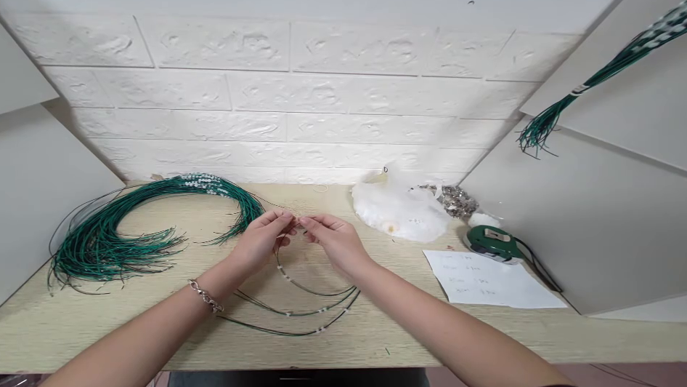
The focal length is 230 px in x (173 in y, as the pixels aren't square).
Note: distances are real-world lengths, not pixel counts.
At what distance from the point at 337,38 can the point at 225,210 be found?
1.311 feet

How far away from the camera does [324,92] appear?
14.73 inches

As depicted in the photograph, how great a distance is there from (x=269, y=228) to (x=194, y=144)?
297 mm

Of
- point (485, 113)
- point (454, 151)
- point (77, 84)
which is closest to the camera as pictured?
point (77, 84)

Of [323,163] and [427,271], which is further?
[323,163]

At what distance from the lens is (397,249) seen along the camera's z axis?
41.6 cm

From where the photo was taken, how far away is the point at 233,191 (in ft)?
1.392

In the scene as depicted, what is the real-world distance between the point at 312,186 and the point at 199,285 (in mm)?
358

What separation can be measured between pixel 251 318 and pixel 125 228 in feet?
0.958

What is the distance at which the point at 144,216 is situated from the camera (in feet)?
1.161

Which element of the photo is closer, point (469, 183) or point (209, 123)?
point (209, 123)

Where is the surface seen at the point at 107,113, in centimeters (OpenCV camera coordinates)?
(-40.2, -18.6, 32.2)

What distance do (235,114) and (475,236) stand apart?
492 millimetres

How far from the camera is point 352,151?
0.486 meters

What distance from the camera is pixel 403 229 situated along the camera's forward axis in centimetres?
44.6

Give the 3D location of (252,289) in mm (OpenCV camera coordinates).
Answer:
(-122, 171, 293)

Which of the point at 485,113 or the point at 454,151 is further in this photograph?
the point at 454,151

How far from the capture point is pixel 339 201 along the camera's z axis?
1.633ft

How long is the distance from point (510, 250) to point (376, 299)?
264mm

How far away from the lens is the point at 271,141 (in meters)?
0.428

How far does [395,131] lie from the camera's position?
1.528ft

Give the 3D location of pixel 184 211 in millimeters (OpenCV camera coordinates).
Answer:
(-300, 44, 388)

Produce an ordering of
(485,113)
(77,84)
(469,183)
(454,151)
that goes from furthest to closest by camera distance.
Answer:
1. (469,183)
2. (454,151)
3. (485,113)
4. (77,84)
